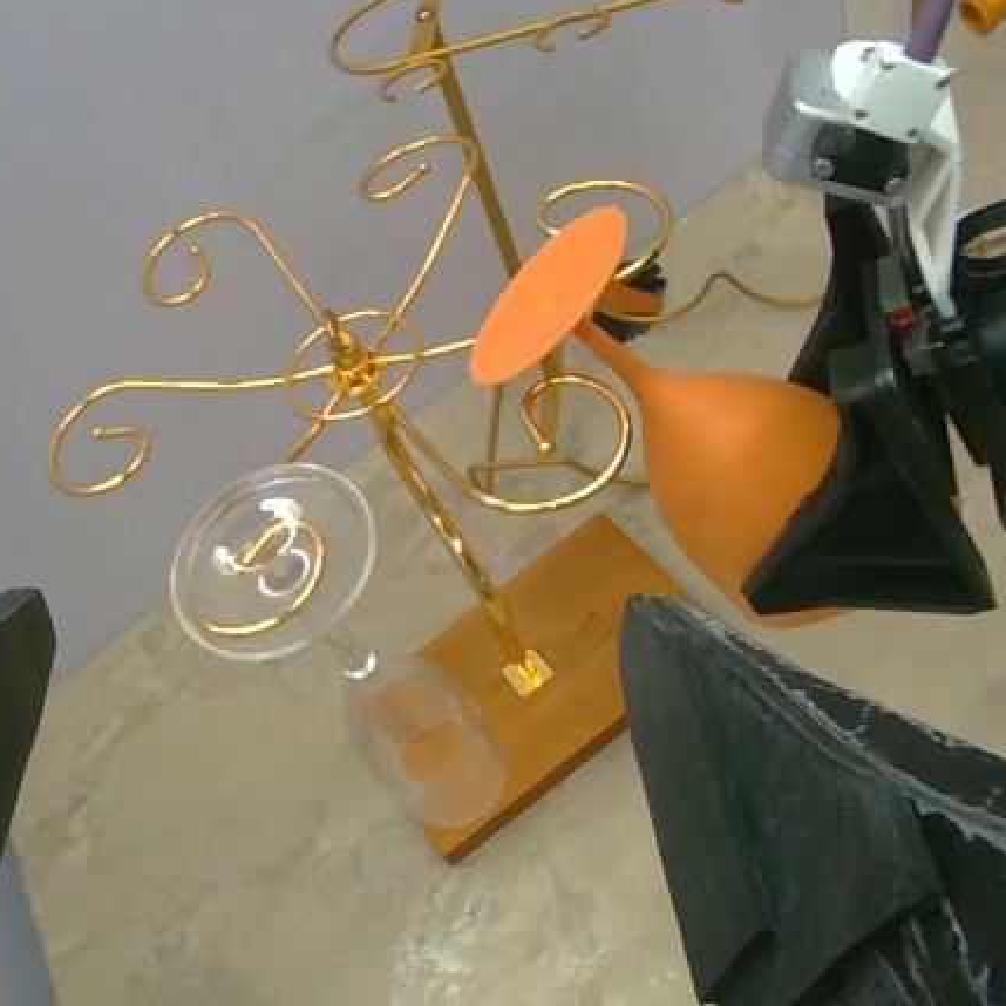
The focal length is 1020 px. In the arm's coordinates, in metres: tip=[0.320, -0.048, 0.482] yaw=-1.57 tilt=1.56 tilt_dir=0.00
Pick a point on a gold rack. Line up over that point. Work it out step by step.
Gold rack: pixel (423, 491)
Where the gripper would land: below the image
Offset right in the image ≈ -0.068 m
Offset up in the image ≈ 0.229 m
Image right, in the arm's axes = (cos(yaw), sin(yaw)) = (cos(-1.57), sin(-1.57)) = (0.001, -1.000)
Image up, in the arm's axes = (-sin(yaw), cos(yaw)) = (1.000, 0.001)
Move = offset right · image right + offset up · image up = -0.068 · (0.001, -1.000) + 0.229 · (1.000, 0.001) = (0.229, 0.068) m
Target = tip + move = (0.320, -0.048) + (0.229, 0.068) = (0.549, 0.020) m
Length of the move = √(0.229² + 0.068²) = 0.239 m
Lined up to begin with (within 0.02 m)? 0.239 ≥ 0.02, so no
